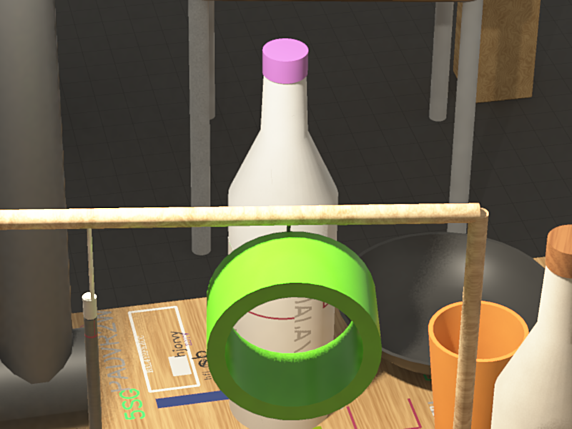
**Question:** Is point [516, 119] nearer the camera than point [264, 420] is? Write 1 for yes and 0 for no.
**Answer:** 0

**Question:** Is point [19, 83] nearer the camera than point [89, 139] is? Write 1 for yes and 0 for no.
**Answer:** 1

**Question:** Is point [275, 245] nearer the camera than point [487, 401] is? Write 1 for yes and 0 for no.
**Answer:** 1

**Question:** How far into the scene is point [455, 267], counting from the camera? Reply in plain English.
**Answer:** In camera coordinates, point [455, 267] has a depth of 1.70m.

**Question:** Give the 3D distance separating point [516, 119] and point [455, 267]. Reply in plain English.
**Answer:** Point [516, 119] and point [455, 267] sit about 1.84m from each other.

